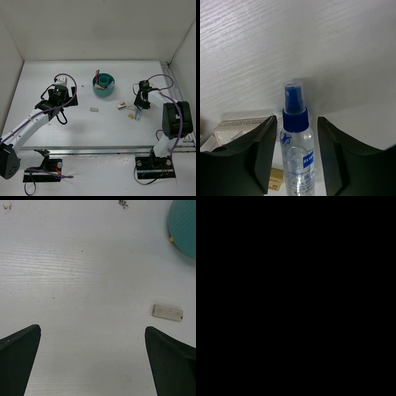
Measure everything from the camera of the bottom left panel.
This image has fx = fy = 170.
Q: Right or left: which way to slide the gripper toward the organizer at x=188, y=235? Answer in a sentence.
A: In the photo, the organizer at x=188, y=235 is found to the right of the gripper.
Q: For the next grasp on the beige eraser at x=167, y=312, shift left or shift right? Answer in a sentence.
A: The lateral correction needed for the beige eraser at x=167, y=312 is to the right.
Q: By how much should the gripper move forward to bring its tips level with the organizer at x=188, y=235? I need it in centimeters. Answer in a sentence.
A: Only counting the approach direction, the organizer at x=188, y=235 is forward of the fingertip plane by 17.3 cm.
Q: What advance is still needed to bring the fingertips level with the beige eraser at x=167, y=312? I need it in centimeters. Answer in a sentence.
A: The beige eraser at x=167, y=312 lies ahead of the gripper tips, along the gripper axis, by 10.8 cm.
